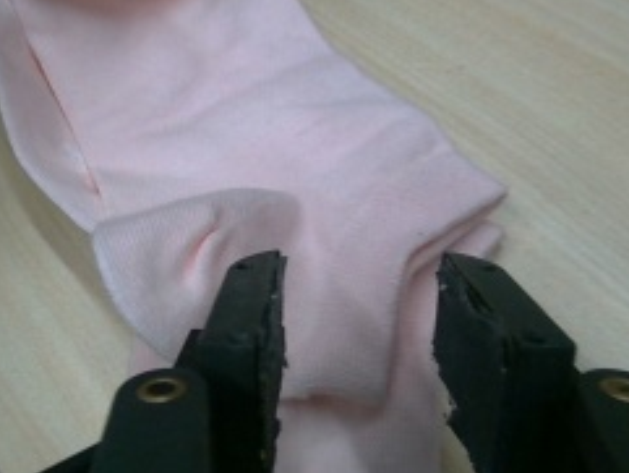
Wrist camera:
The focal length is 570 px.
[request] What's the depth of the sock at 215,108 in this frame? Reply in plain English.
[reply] From the look of it, the sock at 215,108 is 15.9 centimeters from the camera.
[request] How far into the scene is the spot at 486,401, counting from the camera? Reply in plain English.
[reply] From the viewpoint of this photo, the spot at 486,401 is 7.3 centimeters away.
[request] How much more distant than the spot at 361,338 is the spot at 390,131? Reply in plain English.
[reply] Along the optical axis, the spot at 390,131 lies beyond the spot at 361,338 by 2.9 centimeters.
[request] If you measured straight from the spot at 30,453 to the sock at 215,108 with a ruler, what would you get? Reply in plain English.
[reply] In the real scene, the spot at 30,453 and the sock at 215,108 are separated by 10.1 centimeters, point to point.
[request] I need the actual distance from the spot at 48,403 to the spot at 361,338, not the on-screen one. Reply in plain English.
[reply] Going straight from the spot at 48,403 to the spot at 361,338 covers 9.0 centimeters.
